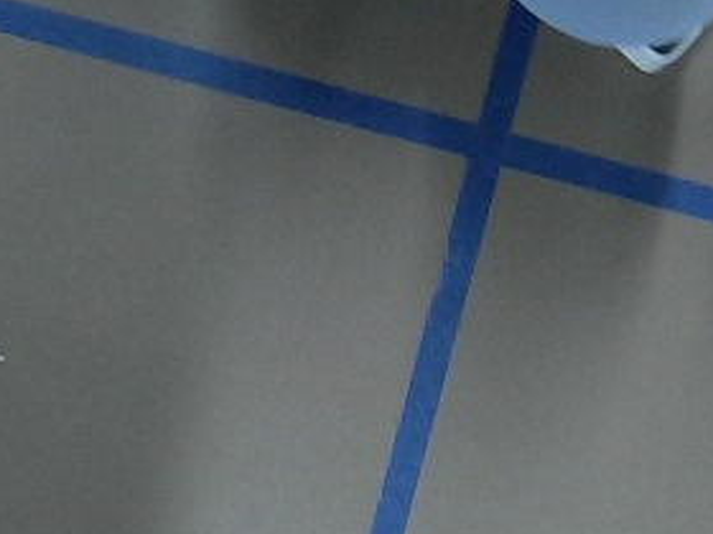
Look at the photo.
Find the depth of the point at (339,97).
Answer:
Approx. 35.4cm
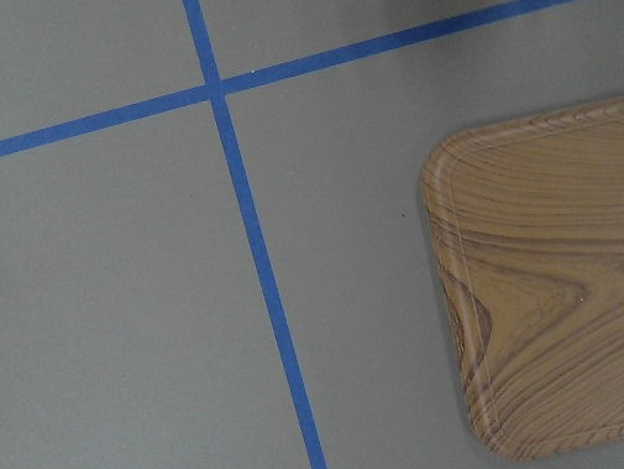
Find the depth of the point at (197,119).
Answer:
Approx. 36.9cm
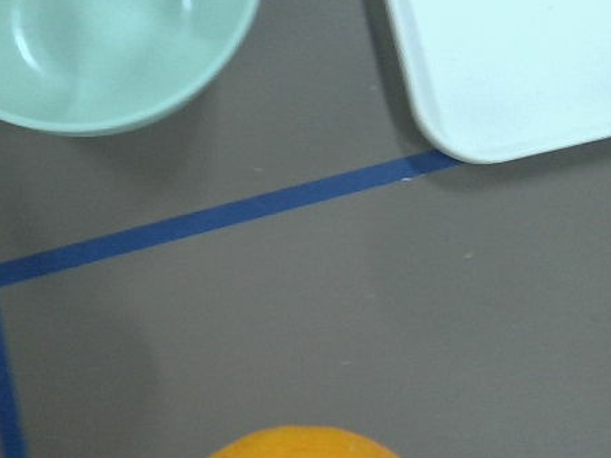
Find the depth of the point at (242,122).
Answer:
Approx. 28.8cm
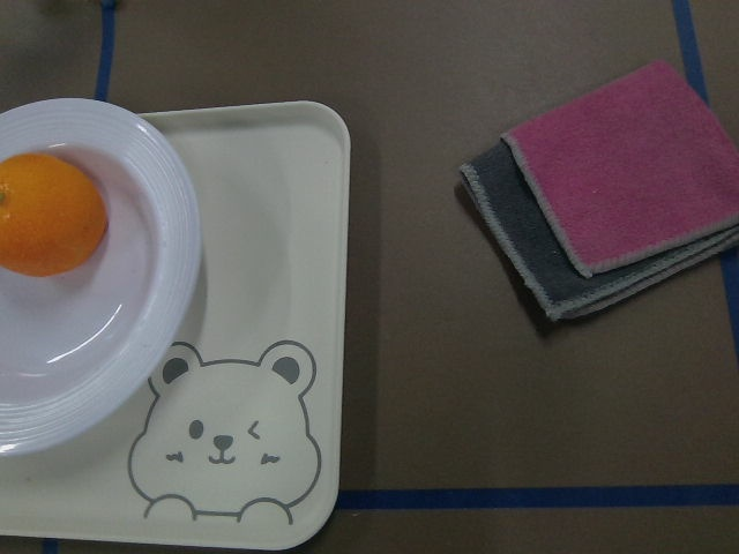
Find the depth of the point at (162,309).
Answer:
Approx. 31.2cm
